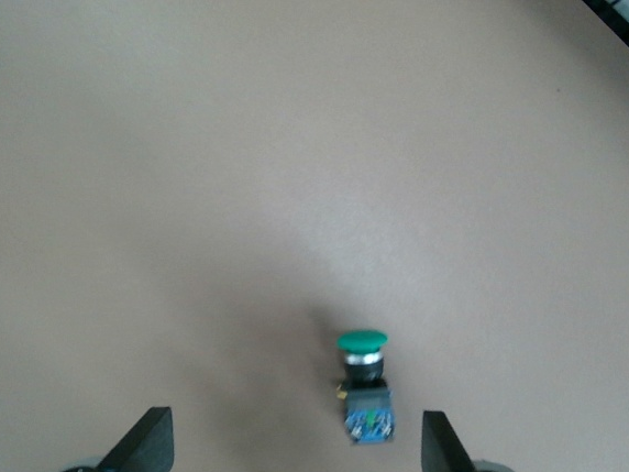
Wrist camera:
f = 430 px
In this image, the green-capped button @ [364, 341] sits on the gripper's right.
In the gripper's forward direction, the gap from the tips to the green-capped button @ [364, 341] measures 139 millimeters.
